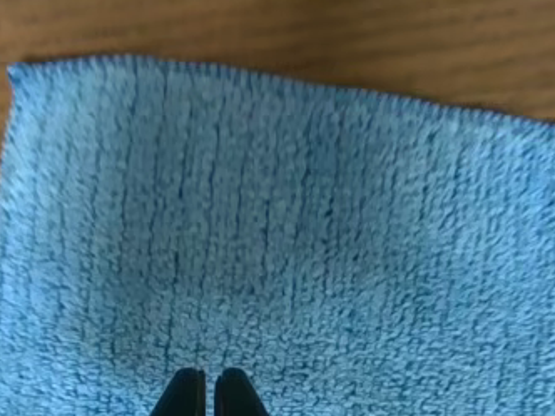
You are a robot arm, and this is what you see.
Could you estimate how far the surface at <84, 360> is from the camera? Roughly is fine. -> approximately 13 cm
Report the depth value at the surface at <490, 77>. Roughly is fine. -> approximately 15 cm
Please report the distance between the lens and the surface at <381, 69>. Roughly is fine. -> approximately 14 cm
